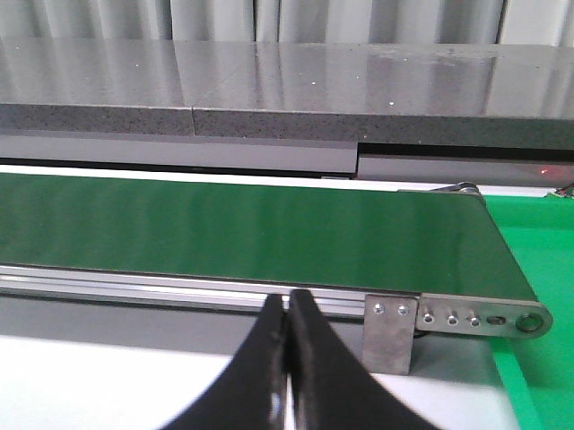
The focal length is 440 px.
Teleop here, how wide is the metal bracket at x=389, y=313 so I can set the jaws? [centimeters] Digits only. 3.3
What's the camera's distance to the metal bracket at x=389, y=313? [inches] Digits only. 11.6
